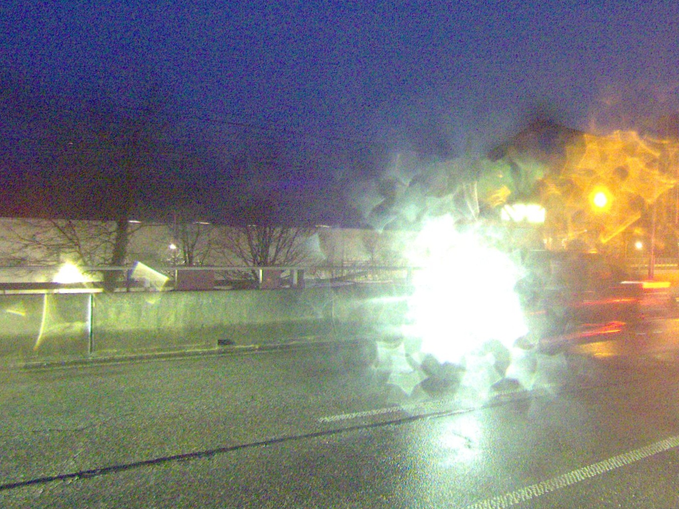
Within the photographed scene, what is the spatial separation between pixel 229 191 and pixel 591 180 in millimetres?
19921

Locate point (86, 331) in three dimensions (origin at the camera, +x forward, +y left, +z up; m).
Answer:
(7.18, 3.33, -0.98)

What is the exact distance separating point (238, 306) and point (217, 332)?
18.8 inches

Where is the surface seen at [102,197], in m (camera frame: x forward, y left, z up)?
(26.49, 11.56, 2.71)

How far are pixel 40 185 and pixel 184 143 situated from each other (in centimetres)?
869

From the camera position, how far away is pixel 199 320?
780cm

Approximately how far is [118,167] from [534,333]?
2755 cm

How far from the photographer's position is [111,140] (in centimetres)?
3006

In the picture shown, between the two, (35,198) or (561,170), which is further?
(35,198)

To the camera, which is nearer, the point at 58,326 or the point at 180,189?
the point at 58,326

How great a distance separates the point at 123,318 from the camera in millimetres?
7399

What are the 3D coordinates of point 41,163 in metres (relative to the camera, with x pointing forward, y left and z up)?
(27.08, 14.71, 4.36)

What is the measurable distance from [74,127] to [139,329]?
23.0 m

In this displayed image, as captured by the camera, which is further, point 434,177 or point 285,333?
point 434,177

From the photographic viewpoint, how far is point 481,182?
87.6 feet

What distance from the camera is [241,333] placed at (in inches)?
314

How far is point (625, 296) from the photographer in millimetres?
7129

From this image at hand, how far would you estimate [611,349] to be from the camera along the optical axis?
7561 millimetres

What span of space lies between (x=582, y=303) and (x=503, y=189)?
25774 mm

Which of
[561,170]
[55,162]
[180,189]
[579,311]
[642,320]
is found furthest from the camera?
[180,189]

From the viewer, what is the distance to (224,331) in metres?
7.88

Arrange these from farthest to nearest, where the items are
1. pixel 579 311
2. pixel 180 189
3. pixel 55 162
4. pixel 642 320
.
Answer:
pixel 180 189, pixel 55 162, pixel 642 320, pixel 579 311

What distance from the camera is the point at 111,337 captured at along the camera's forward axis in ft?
23.9
